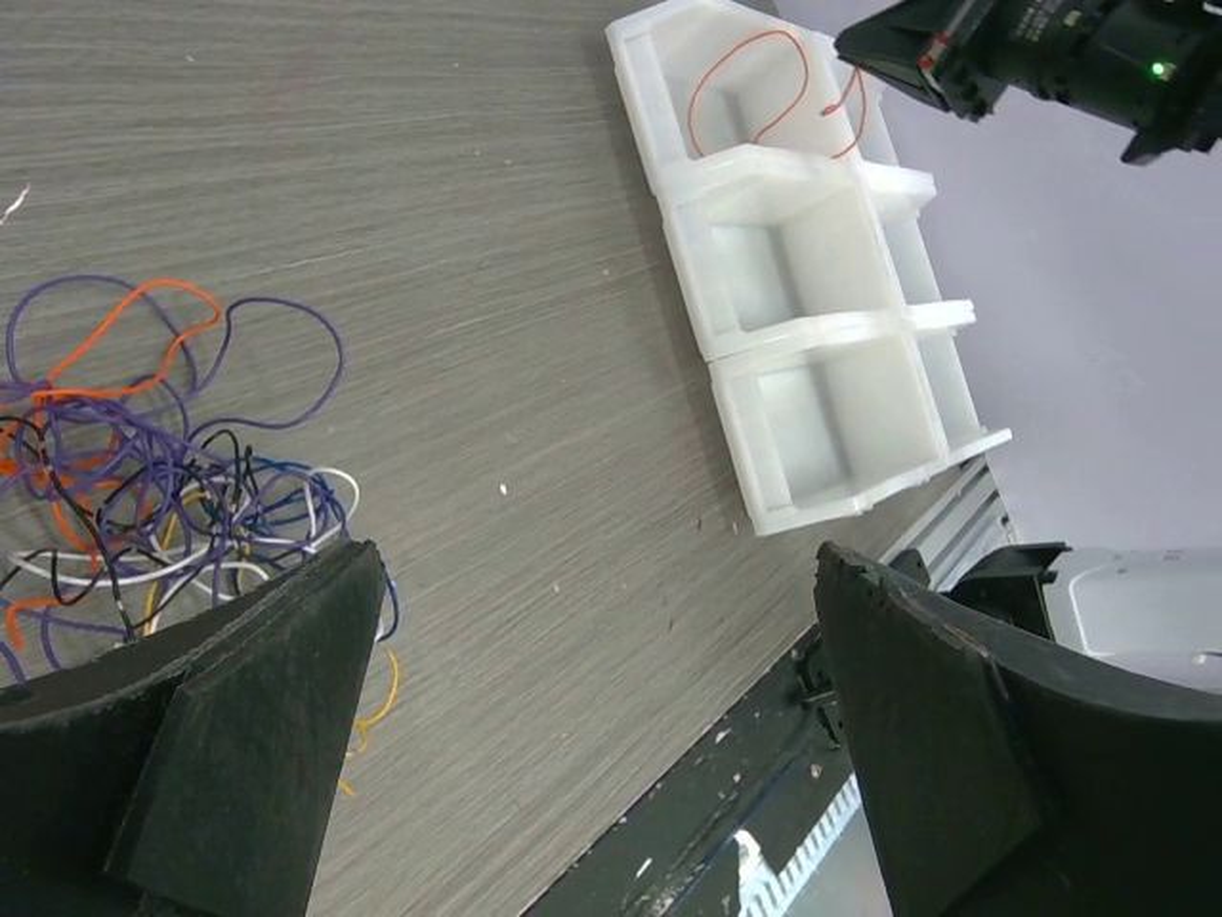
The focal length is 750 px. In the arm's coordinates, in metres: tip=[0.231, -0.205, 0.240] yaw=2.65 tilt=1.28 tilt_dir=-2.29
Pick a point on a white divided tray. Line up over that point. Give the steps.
White divided tray: pixel (825, 325)
Spot straight below the gripper: (270, 639)
Error right in the picture ≈ 0.298 m
Error up in the picture ≈ 0.216 m
Picture right, in the arm's axes = (cos(yaw), sin(yaw)) = (cos(2.65), sin(2.65)) = (-0.882, 0.472)
Picture up, in the arm's axes = (-sin(yaw), cos(yaw)) = (-0.472, -0.882)
Move = error right * picture right + error up * picture up = 0.298 * (-0.882, 0.472) + 0.216 * (-0.472, -0.882) = (-0.365, -0.050) m
Goal = tip + move = (0.231, -0.205) + (-0.365, -0.050) = (-0.134, -0.255) m
Length of the move = sqrt((-0.365)^2 + (-0.050)^2) = 0.368 m
Lined up before moving (within 0.02 m)? 0.368 >= 0.02, so no
